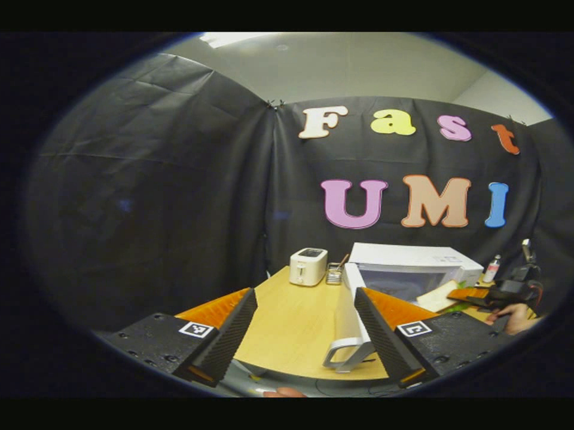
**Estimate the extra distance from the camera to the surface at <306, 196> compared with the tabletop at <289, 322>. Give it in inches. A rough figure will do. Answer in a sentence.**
The distance from the camera to the surface at <306, 196> minus the distance to the tabletop at <289, 322> comes out to 16 inches.

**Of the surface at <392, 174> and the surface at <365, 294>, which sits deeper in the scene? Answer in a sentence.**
Of the surface at <392, 174> and the surface at <365, 294>, the one farther from the camera is the surface at <392, 174>.

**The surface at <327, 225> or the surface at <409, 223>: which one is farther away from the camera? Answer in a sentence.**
Seen from the camera, of the surface at <327, 225> and the surface at <409, 223> the further one is the surface at <327, 225>.

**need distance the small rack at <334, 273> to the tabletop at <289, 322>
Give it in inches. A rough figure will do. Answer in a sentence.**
The small rack at <334, 273> and the tabletop at <289, 322> sit about 14 inches from each other.

